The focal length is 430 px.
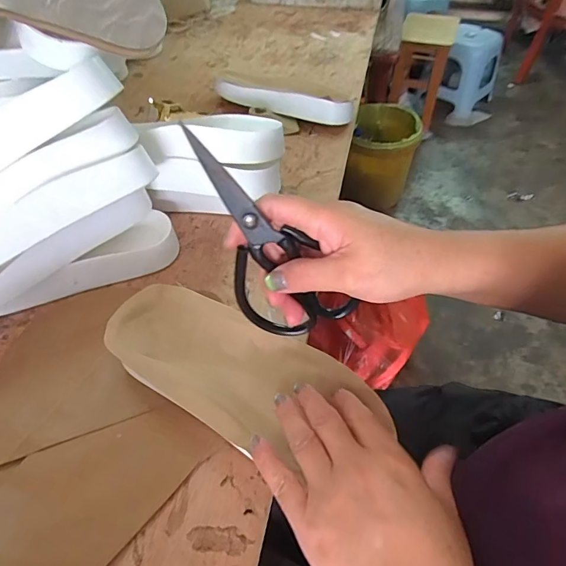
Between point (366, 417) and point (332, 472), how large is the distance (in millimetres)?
48

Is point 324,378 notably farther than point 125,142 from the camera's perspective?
No

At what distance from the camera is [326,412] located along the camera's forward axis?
0.29 m

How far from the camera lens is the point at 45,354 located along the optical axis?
14.95 inches

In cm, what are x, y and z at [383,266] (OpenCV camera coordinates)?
(6.0, -1.0, 25.7)

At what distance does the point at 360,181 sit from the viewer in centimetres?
145.7

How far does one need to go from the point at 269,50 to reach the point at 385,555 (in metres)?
0.86

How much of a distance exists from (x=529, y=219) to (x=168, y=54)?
137.9 cm

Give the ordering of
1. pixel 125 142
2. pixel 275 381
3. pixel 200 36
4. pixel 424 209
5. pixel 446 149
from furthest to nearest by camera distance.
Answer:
pixel 446 149
pixel 424 209
pixel 200 36
pixel 125 142
pixel 275 381

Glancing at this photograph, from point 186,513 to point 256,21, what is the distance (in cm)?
98.4

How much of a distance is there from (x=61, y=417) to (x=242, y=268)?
188mm

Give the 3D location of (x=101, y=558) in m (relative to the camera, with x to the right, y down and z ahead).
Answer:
(-0.117, 0.178, 0.279)

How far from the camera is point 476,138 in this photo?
1964mm

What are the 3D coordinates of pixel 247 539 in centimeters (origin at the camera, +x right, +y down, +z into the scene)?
(-2.4, 17.1, 28.7)

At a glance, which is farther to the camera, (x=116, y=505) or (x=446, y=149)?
(x=446, y=149)

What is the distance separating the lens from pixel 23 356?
37.8cm

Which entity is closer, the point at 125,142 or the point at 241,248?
the point at 241,248

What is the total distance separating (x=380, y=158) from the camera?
4.658ft

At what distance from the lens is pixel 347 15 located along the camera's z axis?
95.9 cm

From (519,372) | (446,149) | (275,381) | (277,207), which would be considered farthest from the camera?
(446,149)

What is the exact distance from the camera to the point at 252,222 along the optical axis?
270mm

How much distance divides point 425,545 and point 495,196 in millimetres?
1708

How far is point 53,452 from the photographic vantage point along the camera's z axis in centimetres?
31.6
